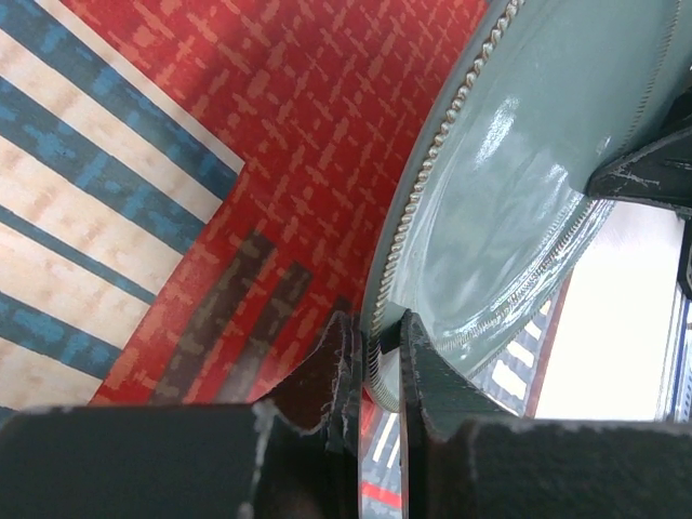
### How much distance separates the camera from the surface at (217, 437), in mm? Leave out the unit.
33

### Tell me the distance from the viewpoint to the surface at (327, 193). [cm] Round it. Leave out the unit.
19

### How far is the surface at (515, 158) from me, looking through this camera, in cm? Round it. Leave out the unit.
18

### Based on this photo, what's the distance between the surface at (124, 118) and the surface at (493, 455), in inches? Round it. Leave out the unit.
6

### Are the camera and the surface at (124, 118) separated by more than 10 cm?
yes

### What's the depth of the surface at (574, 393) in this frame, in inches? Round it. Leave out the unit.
12

